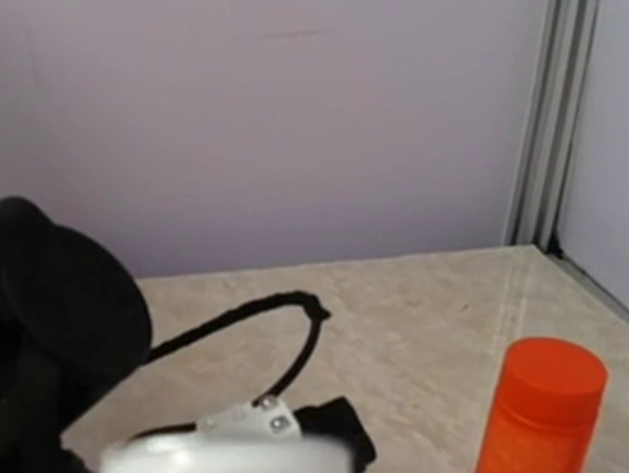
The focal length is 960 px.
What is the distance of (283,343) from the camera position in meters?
0.663

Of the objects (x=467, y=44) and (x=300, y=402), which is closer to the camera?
(x=300, y=402)

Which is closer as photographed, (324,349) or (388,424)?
(388,424)

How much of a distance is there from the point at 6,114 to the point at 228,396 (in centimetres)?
27.2

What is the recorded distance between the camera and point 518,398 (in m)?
0.455

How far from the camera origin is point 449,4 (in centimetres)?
78.3

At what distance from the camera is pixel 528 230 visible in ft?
2.939

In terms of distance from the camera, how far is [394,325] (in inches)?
27.61

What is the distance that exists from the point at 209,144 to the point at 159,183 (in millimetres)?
51

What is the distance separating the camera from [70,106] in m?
0.699

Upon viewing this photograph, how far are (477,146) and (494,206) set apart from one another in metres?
0.069

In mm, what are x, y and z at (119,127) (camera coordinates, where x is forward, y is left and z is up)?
(722, 149, 84)

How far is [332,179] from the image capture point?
32.03 inches

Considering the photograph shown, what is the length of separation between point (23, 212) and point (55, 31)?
0.414m

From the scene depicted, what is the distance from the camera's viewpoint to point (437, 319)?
0.714 meters

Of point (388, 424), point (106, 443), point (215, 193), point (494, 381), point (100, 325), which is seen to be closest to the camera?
point (100, 325)

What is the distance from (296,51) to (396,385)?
0.917 ft

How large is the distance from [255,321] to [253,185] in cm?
14.2

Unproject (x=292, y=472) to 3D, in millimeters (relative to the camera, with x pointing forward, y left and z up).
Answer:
(83, 2, -21)

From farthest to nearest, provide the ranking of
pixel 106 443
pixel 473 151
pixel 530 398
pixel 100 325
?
1. pixel 473 151
2. pixel 106 443
3. pixel 530 398
4. pixel 100 325

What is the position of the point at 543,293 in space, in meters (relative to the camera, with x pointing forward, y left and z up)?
(0.770, -0.185, -0.045)

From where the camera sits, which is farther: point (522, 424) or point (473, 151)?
point (473, 151)

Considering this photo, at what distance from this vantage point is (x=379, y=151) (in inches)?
32.23
